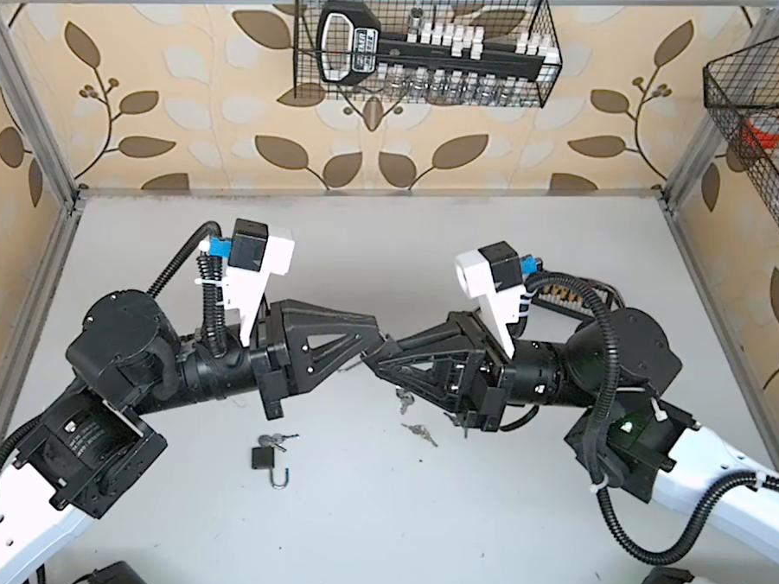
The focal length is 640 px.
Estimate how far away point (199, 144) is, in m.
1.178
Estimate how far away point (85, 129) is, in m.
1.157
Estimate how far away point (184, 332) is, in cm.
46.6
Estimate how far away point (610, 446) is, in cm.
52.9
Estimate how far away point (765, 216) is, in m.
0.790
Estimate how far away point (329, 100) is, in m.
1.131
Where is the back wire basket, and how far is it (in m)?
(406, 28), 0.829 m
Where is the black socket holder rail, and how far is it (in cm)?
(352, 48), 86.0 cm
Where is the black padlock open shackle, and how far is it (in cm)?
(261, 457), 89.7 cm
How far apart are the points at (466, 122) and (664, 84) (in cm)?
33.2
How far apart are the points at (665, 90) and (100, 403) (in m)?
1.032
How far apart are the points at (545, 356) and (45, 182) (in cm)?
101.0
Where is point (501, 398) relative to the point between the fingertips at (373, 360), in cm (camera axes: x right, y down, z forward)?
10.0, 2.6, -2.8
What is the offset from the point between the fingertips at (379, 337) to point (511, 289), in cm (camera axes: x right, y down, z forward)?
10.6, -4.1, -1.9
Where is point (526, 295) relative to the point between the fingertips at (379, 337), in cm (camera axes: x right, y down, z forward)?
12.3, -3.5, -0.3
